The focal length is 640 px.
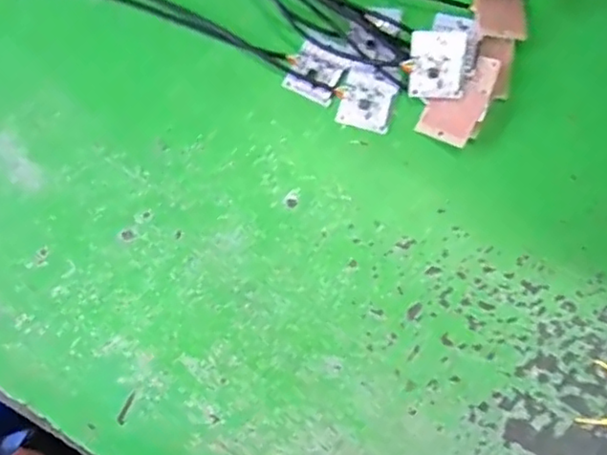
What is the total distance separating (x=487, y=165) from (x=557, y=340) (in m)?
0.09

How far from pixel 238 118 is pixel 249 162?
24 mm

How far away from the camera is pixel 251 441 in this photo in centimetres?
28.4

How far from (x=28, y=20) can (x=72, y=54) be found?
31 mm

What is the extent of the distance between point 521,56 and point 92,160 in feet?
0.71

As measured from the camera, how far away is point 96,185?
306 millimetres

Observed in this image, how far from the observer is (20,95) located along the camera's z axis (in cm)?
31.7

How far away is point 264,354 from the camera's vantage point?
0.29m

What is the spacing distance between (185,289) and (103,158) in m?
0.07

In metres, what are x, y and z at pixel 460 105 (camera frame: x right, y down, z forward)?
(0.075, -0.059, 0.302)

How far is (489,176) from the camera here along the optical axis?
0.996 feet

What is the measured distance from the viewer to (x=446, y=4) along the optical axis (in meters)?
0.32

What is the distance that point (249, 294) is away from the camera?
29.4cm

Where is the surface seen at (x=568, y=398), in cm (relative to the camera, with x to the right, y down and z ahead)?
(12.0, 7.7, 28.3)

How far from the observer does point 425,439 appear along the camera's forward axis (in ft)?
0.92

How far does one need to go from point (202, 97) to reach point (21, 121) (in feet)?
0.29

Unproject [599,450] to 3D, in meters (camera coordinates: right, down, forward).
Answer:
(0.133, 0.100, 0.279)

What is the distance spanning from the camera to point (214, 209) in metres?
0.30
